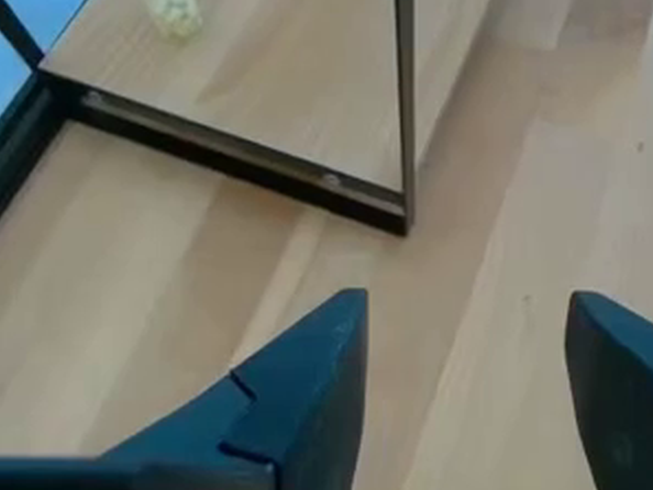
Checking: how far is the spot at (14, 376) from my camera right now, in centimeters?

35.7 cm

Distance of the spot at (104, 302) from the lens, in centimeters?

36.8 cm

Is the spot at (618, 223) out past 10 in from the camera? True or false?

true

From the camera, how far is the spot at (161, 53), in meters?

0.364 m

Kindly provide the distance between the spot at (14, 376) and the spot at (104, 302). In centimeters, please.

5.2 cm

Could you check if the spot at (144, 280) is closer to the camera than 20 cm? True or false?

false

